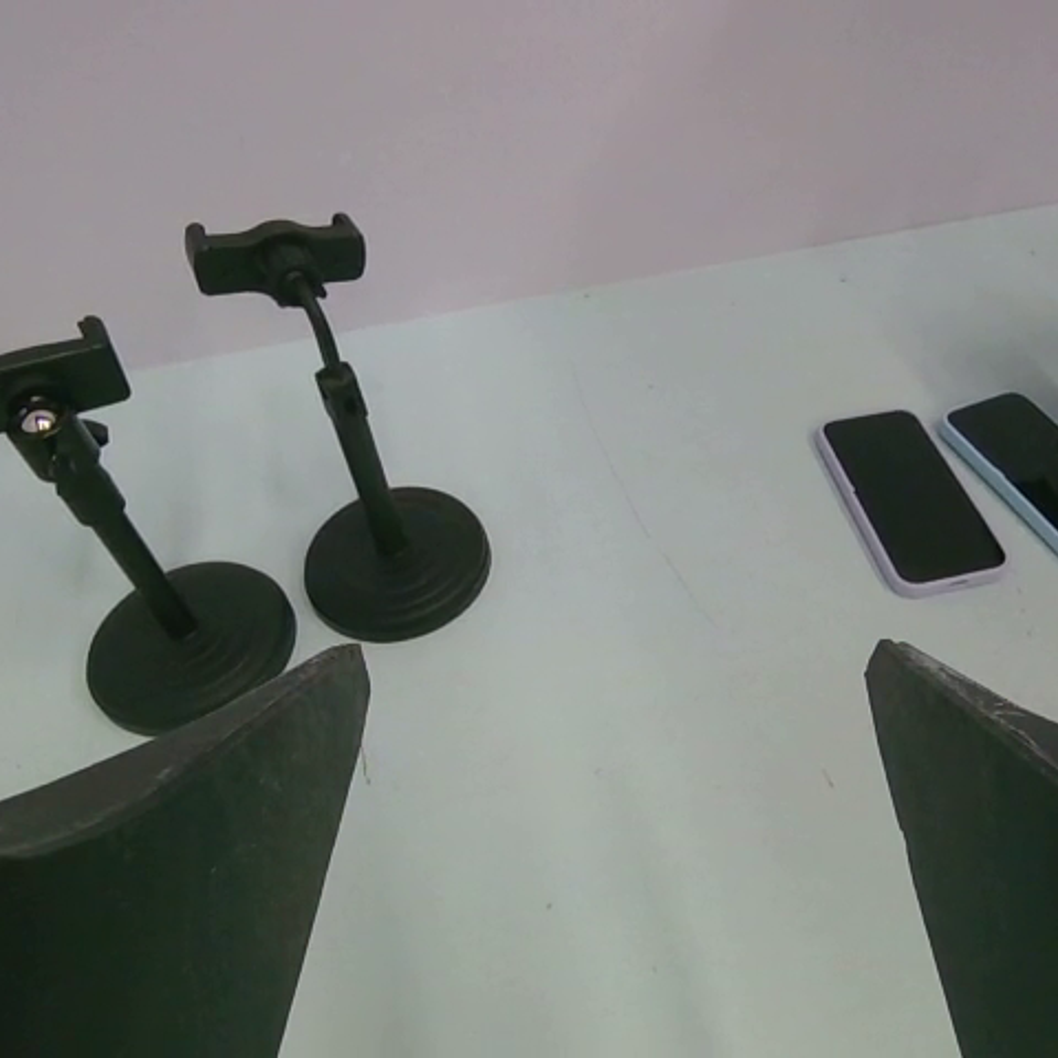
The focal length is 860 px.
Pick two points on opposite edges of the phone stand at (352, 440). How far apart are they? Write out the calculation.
Real size: about 22.9 cm
Edge pixels: (275, 221), (421, 633)
Size in the image = sqrt((421 - 275)^2 + (633 - 221)^2) = 437 px
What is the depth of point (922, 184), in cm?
74.5
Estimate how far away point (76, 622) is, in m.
0.504
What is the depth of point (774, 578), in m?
0.524
